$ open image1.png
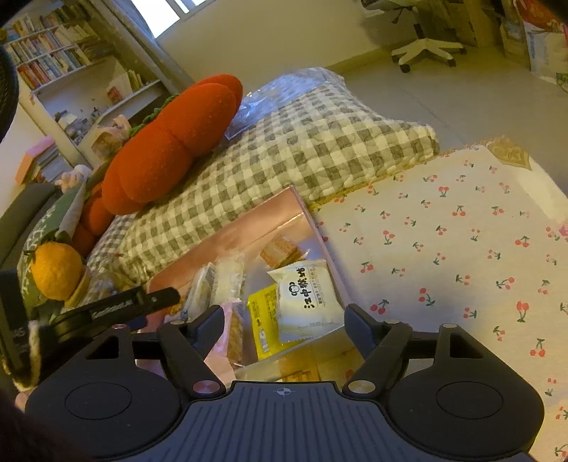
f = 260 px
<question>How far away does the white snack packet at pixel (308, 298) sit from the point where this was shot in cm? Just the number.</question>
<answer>22.6</answer>
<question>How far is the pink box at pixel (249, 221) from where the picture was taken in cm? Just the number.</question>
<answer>34.0</answer>
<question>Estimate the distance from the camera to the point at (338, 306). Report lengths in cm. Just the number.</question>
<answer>21.9</answer>
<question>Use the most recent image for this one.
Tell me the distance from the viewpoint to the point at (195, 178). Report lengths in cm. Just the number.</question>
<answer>44.3</answer>
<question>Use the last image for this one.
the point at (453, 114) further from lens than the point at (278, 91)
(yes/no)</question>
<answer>Yes.</answer>
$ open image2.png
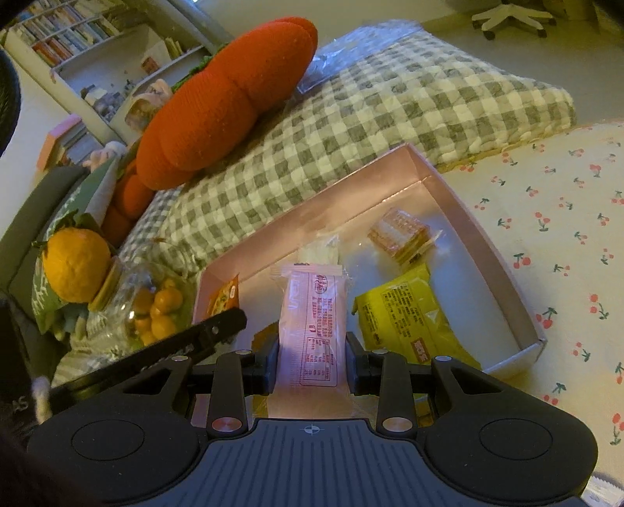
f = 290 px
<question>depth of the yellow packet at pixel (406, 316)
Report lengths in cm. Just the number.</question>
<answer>17.1</answer>
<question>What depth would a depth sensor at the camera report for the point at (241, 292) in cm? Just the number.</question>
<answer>32.4</answer>
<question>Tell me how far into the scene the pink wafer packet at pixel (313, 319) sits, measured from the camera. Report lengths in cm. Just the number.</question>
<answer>13.0</answer>
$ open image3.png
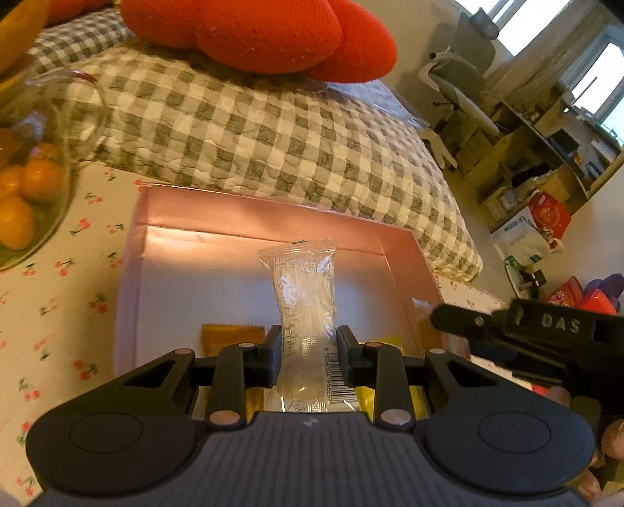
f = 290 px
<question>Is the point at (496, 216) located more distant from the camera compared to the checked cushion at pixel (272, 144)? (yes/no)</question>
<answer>Yes.</answer>
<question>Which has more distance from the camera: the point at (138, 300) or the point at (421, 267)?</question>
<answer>point at (421, 267)</answer>
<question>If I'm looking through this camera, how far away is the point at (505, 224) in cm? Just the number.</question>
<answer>144.3</answer>
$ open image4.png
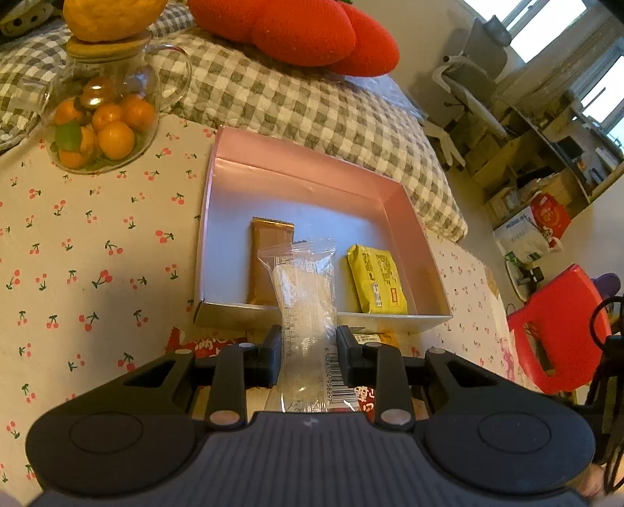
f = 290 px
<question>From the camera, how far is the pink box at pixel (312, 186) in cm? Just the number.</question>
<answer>35.1</answer>
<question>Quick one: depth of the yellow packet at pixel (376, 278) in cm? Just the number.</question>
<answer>28.7</answer>
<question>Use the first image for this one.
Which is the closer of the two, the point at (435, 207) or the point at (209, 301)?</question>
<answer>point at (435, 207)</answer>
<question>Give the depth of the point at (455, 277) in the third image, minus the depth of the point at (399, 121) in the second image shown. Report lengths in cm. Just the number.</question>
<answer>14.0</answer>
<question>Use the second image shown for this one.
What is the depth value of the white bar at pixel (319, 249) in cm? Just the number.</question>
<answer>25.1</answer>
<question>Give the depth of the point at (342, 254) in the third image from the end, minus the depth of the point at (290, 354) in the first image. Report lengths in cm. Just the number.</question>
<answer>8.1</answer>
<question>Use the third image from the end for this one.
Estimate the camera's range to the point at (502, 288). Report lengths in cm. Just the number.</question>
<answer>14.2</answer>
